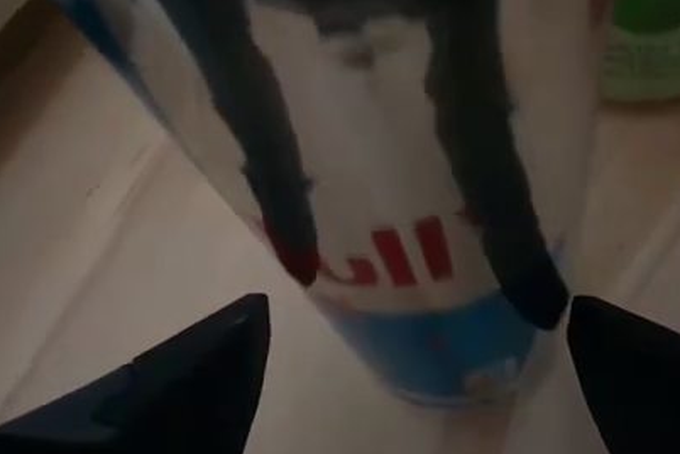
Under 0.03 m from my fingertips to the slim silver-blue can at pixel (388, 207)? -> no
